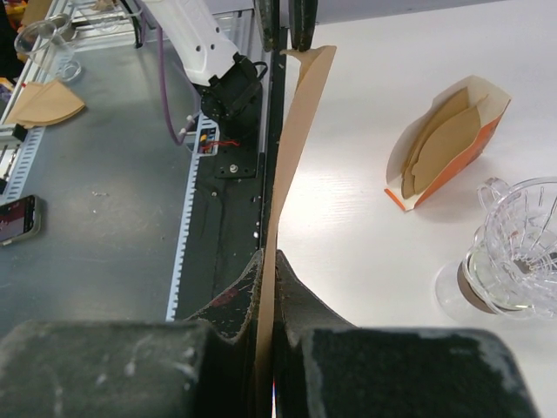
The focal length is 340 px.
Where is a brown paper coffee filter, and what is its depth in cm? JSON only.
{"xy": [455, 135], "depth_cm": 43.1}
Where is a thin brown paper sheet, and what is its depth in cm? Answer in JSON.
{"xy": [316, 61], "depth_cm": 11.9}
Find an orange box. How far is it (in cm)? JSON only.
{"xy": [486, 96], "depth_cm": 41.1}
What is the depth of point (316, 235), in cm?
50.1
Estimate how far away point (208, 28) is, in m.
0.416
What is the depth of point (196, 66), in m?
0.438
